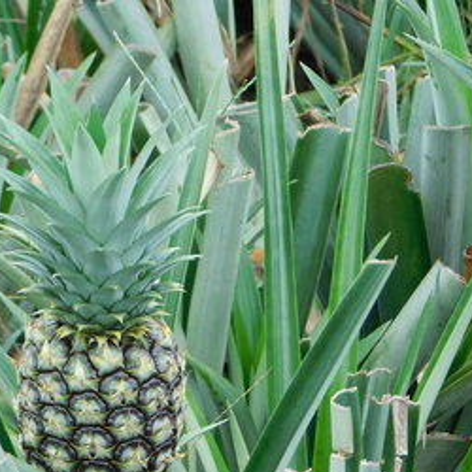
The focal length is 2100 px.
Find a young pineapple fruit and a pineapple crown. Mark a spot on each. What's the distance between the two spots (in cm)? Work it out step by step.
Young pineapple fruit: at (99, 301), depth ≈ 163.9 cm
Pineapple crown: at (95, 214), depth ≈ 161.8 cm
Gap across the image ≈ 6.6 cm
Depth gap = 163.9 - 161.8 = 2.1 cm
Distance = √(gap across the image² + depth gap²) = √(6.6² + 2.1²) = 6.9 cm
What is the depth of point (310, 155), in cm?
210.7
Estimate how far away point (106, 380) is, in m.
1.63
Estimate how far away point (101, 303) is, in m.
1.64
